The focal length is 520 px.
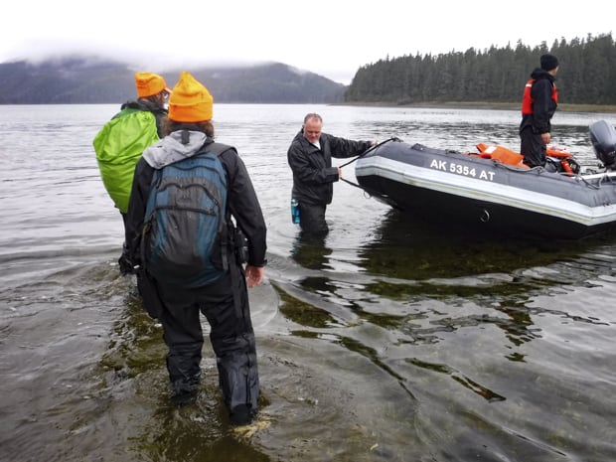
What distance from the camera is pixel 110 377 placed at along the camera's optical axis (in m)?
3.99

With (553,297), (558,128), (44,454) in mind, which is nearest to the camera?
(44,454)

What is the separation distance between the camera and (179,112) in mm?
3029

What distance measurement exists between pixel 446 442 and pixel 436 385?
0.71 m

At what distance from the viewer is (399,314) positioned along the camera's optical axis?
5.32 metres

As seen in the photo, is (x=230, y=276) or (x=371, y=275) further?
(x=371, y=275)

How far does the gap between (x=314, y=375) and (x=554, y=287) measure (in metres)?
3.58

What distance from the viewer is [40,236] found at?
834cm

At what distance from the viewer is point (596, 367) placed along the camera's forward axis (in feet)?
14.0

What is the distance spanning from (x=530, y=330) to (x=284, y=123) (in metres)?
45.6

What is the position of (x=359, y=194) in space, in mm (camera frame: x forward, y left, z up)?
(12312, -1217, 874)

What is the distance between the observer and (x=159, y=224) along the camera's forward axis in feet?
9.29

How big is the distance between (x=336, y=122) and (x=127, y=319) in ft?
145

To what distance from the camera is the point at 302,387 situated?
386cm

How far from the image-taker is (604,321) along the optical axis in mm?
5184

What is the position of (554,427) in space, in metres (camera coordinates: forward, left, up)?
(3.45, -1.64, -1.31)

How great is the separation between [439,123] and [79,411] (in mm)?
45565

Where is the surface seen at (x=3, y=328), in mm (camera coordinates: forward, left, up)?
(4820, 2836, -907)

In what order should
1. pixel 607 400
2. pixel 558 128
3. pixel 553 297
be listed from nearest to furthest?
pixel 607 400 → pixel 553 297 → pixel 558 128

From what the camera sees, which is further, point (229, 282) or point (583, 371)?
point (583, 371)

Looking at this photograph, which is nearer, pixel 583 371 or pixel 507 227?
pixel 583 371

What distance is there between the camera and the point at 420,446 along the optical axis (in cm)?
321

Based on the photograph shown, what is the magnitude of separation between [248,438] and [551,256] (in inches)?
227
